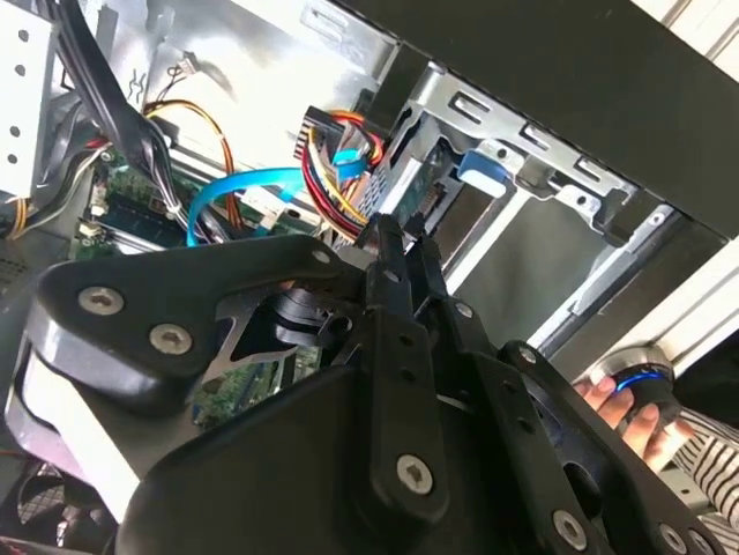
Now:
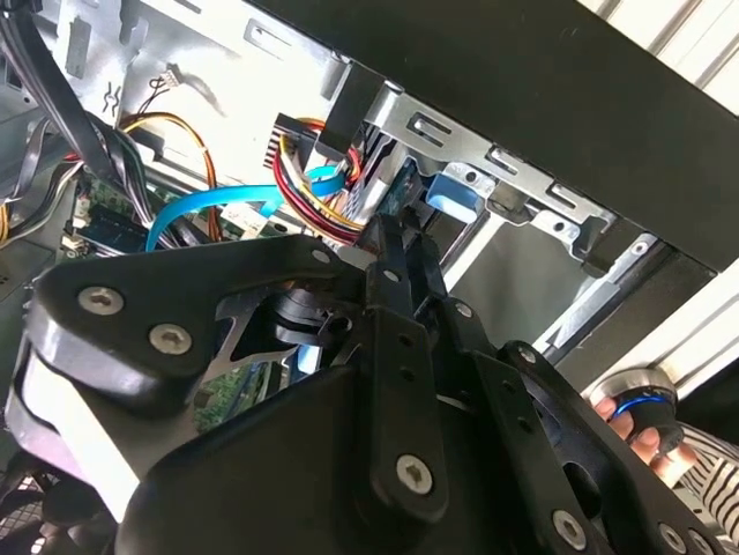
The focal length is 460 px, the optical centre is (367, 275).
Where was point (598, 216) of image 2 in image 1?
[620, 189]
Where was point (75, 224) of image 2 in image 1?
[94, 212]
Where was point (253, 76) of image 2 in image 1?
[269, 64]
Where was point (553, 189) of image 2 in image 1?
[580, 163]
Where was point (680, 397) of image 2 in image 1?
[677, 373]
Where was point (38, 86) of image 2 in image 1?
[83, 70]
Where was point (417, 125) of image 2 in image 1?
[457, 103]
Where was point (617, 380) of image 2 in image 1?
[616, 359]
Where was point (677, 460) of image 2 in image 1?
[673, 434]
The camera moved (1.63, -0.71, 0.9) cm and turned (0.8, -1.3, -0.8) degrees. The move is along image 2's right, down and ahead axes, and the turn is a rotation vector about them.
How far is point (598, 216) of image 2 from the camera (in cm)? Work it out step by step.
Match in image 1: (620, 189)
Lens distortion: small
Without the rotation = (620, 189) rotated by (-0.8, 1.3, 0.8) degrees = (634, 198)
Parallax in x = 634 - 598 = 36 px
Pixels from centre = 634 - 367 = 267 px
Depth = (focal length × move right - pixels from centre × move ahead) / parallax = (460 × 1.63 - 267 × 0.9) / 36 = (749.8 - 240.3) / 36 = 509.5 / 36 = 14.2 cm
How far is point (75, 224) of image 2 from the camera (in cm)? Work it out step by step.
Match in image 1: (94, 212)
Lens distortion: small
Without the rotation = (94, 212) rotated by (-0.8, 1.3, 0.8) degrees = (109, 216)
Parallax in x = 109 - 75 = 34 px
Pixels from centre = 109 - 367 = -258 px
Depth = (focal length × move right - pixels from centre × move ahead) / parallax = (460 × 1.63 - (-258) × 0.9) / 34 = (749.8 - (-232.2)) / 34 = 982 / 34 = 28.9 cm
